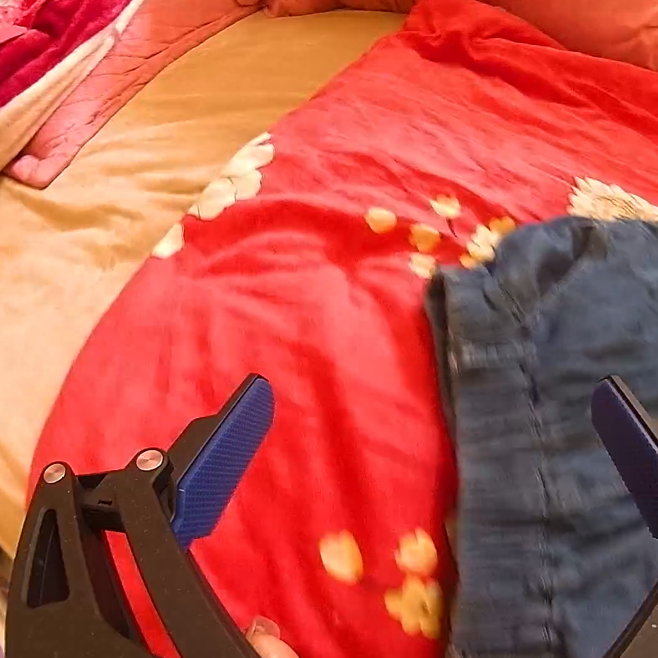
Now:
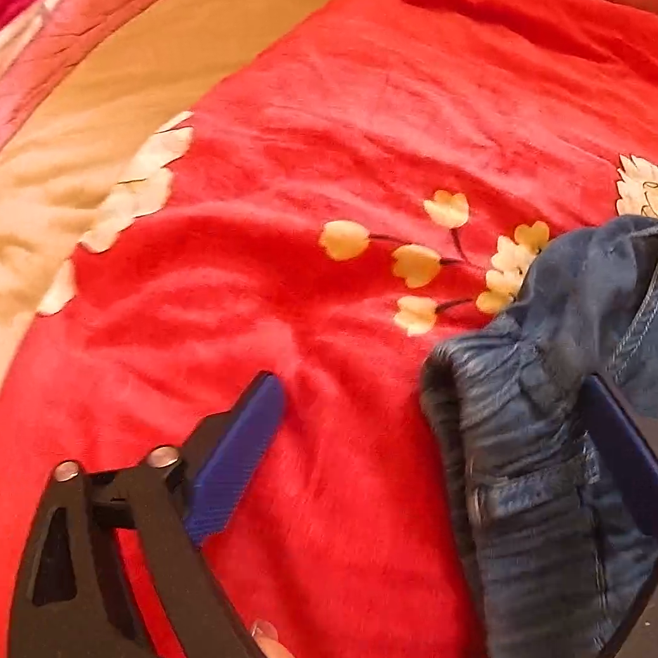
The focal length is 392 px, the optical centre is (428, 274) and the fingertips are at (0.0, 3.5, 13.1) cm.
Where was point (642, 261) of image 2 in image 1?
[576, 242]
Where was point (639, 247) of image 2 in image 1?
[577, 234]
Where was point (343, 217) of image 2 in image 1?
[380, 206]
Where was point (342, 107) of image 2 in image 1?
[378, 139]
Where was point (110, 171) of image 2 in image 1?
[200, 170]
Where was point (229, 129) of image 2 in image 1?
[300, 148]
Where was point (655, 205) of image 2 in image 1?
[600, 212]
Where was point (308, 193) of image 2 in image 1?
[357, 192]
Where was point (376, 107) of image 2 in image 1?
[401, 141]
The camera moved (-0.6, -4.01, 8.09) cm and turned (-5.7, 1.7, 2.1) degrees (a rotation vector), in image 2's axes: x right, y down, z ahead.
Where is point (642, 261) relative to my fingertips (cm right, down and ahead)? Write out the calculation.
Same point in image 1: (576, 242)
Lens distortion: too large to triangulate
Estimated depth ≈ 14.3 cm
Right of the camera ≈ 8.8 cm
Down from the camera ≈ -0.5 cm
Offset = (right, down, depth) − fingertips = (8.8, -0.5, 14.3) − (0.0, 3.5, 13.1) = (8.8, -4.0, 1.2) cm
Between the fingers? no
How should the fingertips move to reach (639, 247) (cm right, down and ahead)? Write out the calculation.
Same point in image 1: (577, 234)
Lens distortion: too large to triangulate
Estimated depth ≈ 14.8 cm
Right of the camera ≈ 8.9 cm
Down from the camera ≈ -1.1 cm
Offset = (right, down, depth) − fingertips = (8.9, -1.1, 14.8) − (0.0, 3.5, 13.1) = (8.9, -4.6, 1.7) cm
Between the fingers? no
